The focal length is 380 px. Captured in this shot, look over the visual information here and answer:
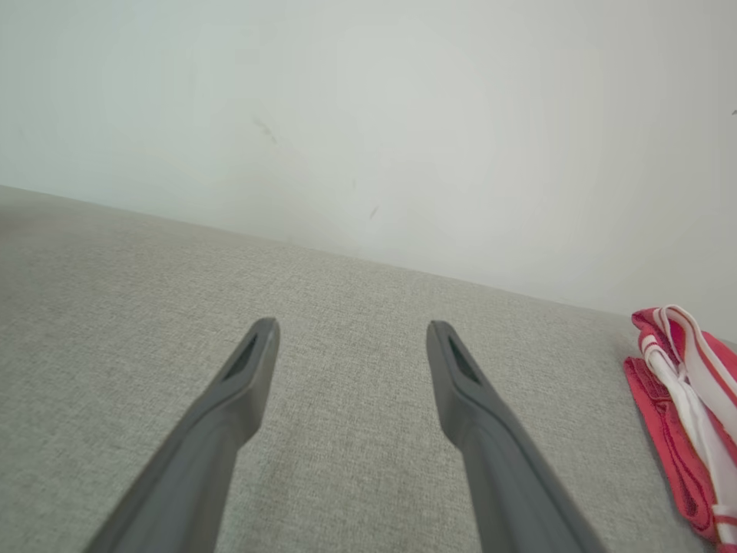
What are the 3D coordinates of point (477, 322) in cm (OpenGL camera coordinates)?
(7.8, -3.3, -27.2)

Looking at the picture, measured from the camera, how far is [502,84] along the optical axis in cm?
44.7

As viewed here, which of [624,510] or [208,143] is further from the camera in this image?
[208,143]

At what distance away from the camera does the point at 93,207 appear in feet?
1.212

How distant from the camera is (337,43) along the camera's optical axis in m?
0.458

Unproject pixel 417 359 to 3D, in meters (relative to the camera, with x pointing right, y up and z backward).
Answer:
(0.029, -0.049, -0.222)

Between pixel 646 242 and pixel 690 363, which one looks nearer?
pixel 690 363

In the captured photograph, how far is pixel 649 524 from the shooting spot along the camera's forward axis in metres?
0.153

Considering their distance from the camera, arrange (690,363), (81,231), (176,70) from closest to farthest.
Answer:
(690,363)
(81,231)
(176,70)

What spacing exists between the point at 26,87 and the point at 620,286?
901mm

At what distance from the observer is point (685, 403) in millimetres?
197

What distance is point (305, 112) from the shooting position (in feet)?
1.628

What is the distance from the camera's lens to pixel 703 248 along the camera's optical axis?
48.0 centimetres

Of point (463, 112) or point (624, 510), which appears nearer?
point (624, 510)

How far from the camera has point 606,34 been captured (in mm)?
412

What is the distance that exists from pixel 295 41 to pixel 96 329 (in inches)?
16.14

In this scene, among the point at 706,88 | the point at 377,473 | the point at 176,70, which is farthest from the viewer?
the point at 176,70

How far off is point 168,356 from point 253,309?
0.196 feet

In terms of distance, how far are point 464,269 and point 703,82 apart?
326 millimetres

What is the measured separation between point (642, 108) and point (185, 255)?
1.636 feet

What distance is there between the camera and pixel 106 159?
0.573 metres

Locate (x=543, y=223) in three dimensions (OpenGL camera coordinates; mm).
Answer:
(226, 69, -502)

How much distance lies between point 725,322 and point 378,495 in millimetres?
611
